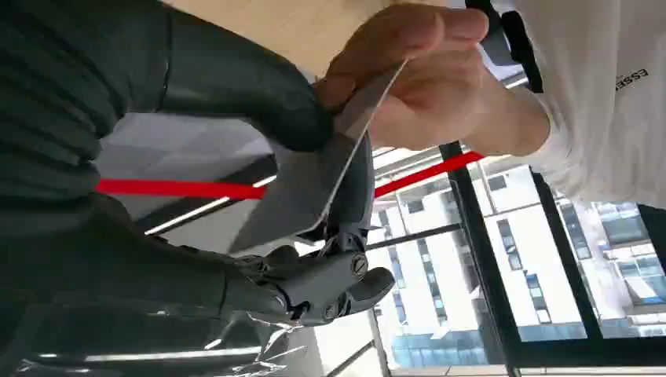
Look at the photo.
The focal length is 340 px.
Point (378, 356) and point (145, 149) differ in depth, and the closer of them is point (145, 149).
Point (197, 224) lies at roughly 422 cm from the camera.
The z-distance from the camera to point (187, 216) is 424 cm.
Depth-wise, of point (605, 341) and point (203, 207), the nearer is point (605, 341).
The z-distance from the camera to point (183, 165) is 316 cm.
